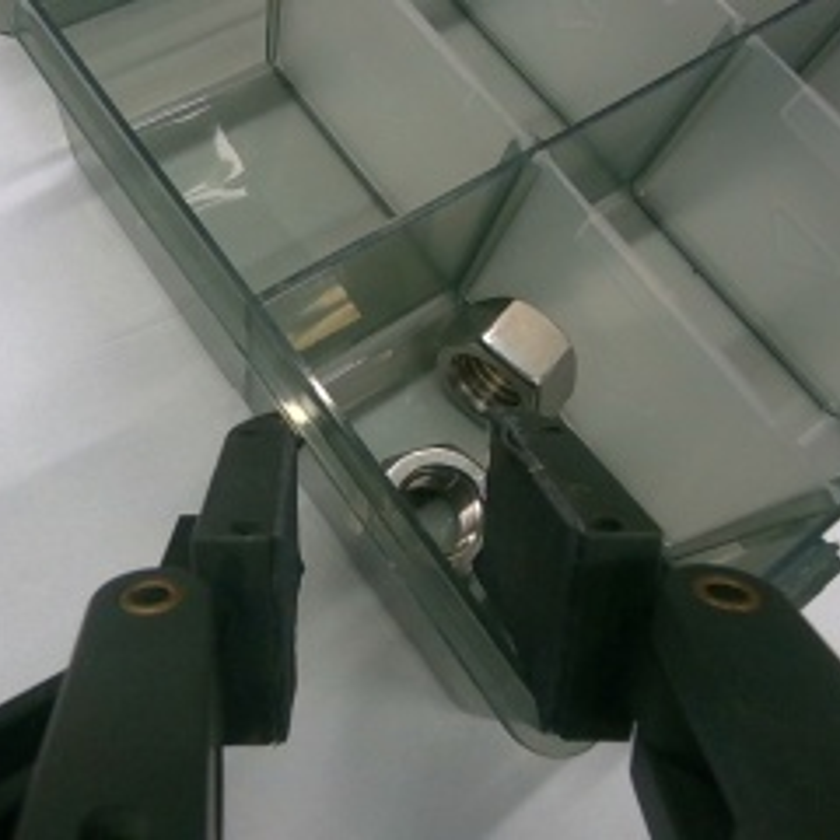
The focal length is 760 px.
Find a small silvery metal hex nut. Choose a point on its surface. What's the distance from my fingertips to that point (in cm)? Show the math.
Where the fingertips would meet: pixel (400, 471), depth ~ 11.4 cm
Small silvery metal hex nut: pixel (509, 365), depth ~ 12.0 cm
Ahead = object depth - fingertip depth = 12.0 - 11.4 = 0.6 cm
Right of the fingertips ~ 1.8 cm
Down from the fingertips ~ -1.6 cm
Total distance = sqrt(ahead**2 + right**2 + down**2) = sqrt(0.6**2 + 1.8**2 + (-1.6)**2) = 2.5 cm
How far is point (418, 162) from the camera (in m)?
0.134
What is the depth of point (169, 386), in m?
0.134
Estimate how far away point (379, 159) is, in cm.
14.3
